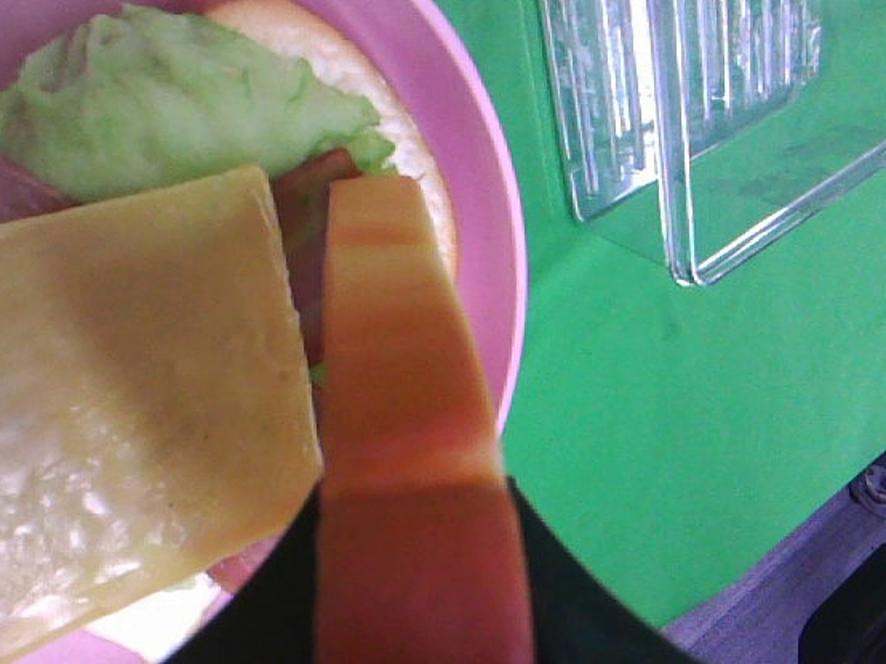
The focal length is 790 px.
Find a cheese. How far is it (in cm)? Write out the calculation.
Position in the image: (109, 431)
Opposite edges: (33, 219), (123, 606)
Span in the image = sqrt((123 - 33)^2 + (606 - 219)^2) = 397 px
Real span ≈ 7.8 cm
Depth = focal length * real span / span in the image = 790 * 7.8 / 397 = 15.5 cm
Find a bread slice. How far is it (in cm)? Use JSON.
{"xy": [264, 16], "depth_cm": 15.5}
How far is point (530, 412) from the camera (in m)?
0.273
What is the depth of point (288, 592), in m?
0.084
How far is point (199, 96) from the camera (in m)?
0.148
